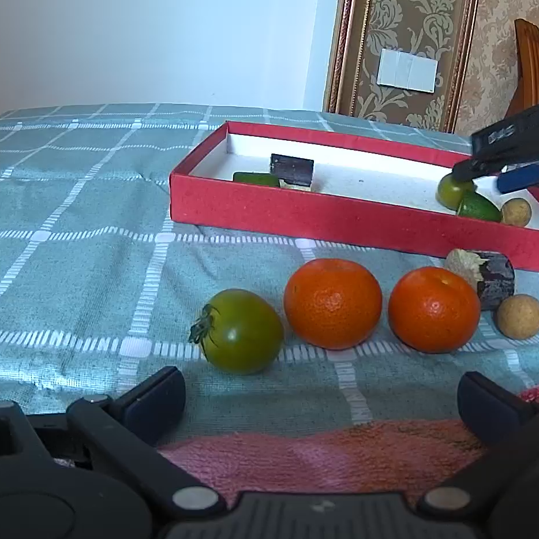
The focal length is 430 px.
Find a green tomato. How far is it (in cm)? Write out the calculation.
Pixel: (239, 331)
Edge pixels: (208, 302), (269, 363)
Apparent size = √((269 - 208)² + (363 - 302)²) = 86 px
Actual size ≈ 3.2 cm
Distance from the camera = focal length · actual size / apparent size = 430 · 3.2 / 86 = 16.0 cm
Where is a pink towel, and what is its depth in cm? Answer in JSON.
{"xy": [383, 456], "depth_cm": 12.0}
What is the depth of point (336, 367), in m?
0.178
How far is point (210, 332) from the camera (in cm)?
15.1
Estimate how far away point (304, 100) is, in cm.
94.7
